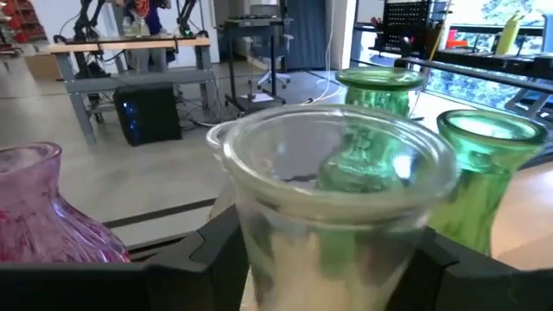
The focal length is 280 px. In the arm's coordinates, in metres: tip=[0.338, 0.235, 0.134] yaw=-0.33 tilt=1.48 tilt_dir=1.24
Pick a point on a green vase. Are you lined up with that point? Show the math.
Green vase: pixel (496, 139)
Spot straight below the gripper: (305, 207)
Gap right in the picture ≈ 0.066 m
Gap up in the picture ≈ 0.001 m
Picture right, in the arm's axes = (cos(yaw), sin(yaw)) = (cos(-0.33), sin(-0.33)) = (0.946, -0.324)
Picture up, in the arm's axes = (-sin(yaw), cos(yaw)) = (0.324, 0.946)
Move = gap right * picture right + gap up * picture up = 0.066 * (0.946, -0.324) + 0.001 * (0.324, 0.946) = (0.063, -0.020) m
Goal = tip + move = (0.338, 0.235) + (0.063, -0.020) = (0.401, 0.215) m
Length of the move = sqrt(0.063^2 + (-0.020)^2) = 0.066 m
Lined up (within 0.02 m)? 0.066 >= 0.02, so no
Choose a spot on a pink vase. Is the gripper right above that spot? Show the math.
Pink vase: pixel (48, 233)
Spot straight below the gripper: (305, 207)
Gap right in the picture ≈ -0.118 m
Gap up in the picture ≈ 0.012 m, after correcting for the viewing angle (in raw pixels, the point is below the landing spot)
Picture right, in the arm's axes = (cos(yaw), sin(yaw)) = (cos(-0.33), sin(-0.33)) = (0.946, -0.324)
Picture up, in the arm's axes = (-sin(yaw), cos(yaw)) = (0.324, 0.946)
Move = gap right * picture right + gap up * picture up = -0.118 * (0.946, -0.324) + 0.012 * (0.324, 0.946) = (-0.108, 0.050) m
Goal = tip + move = (0.338, 0.235) + (-0.108, 0.050) = (0.230, 0.285) m
Length of the move = sqrt((-0.108)^2 + 0.050^2) = 0.119 m
Lined up (within 0.02 m)? 0.119 >= 0.02, so no
